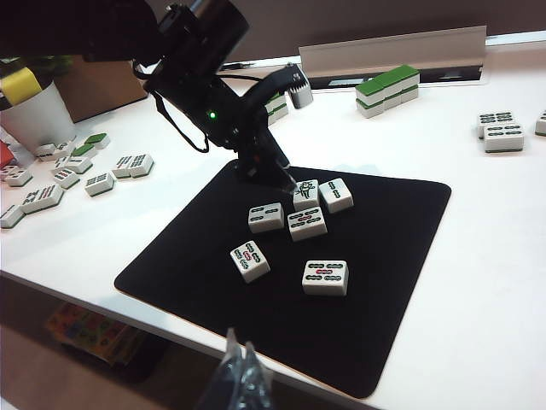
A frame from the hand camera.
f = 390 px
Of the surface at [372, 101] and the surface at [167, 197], the surface at [167, 197] is lower.
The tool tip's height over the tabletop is 25.4 cm.
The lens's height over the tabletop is 33.8 cm.
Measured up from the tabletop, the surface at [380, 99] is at 2.3 cm.
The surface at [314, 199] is 2.4 cm above the tabletop.
